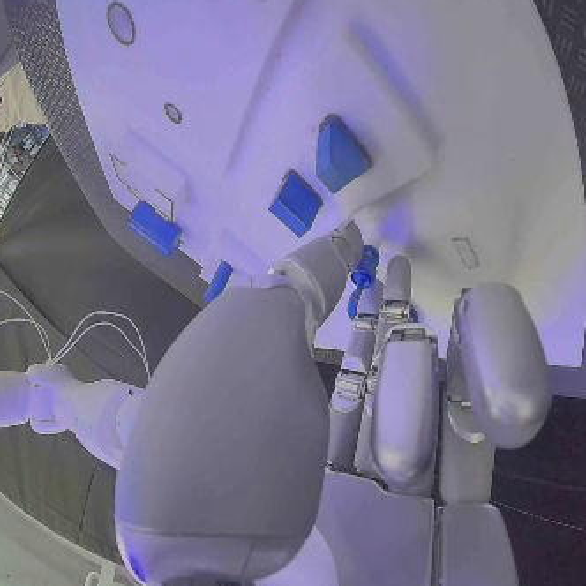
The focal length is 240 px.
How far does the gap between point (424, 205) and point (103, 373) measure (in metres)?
1.314

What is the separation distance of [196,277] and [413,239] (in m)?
0.417

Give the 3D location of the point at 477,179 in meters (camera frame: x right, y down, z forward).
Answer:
(0.074, -0.040, 0.077)

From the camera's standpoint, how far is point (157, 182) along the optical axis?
0.172 meters

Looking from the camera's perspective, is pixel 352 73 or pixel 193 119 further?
pixel 193 119

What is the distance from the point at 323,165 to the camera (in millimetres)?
84

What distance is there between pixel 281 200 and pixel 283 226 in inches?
2.00

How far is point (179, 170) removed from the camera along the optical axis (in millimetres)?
174

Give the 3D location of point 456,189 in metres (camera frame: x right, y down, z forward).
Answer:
(0.069, -0.038, 0.086)

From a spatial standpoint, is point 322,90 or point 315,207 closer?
point 322,90

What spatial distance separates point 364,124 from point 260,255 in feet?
0.475

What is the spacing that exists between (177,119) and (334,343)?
0.923 ft

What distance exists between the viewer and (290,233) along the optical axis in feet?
0.545

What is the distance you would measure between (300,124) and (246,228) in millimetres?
107

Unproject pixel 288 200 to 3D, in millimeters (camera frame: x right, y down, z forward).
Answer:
(-2, -36, 113)

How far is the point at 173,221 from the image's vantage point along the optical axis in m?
0.260

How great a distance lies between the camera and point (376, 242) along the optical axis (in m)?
0.133

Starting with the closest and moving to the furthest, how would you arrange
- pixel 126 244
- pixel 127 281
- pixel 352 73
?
pixel 352 73 → pixel 126 244 → pixel 127 281

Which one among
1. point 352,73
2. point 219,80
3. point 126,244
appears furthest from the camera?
point 126,244

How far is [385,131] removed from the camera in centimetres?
8.0

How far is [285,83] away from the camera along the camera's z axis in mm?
86

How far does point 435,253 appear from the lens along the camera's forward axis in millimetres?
117
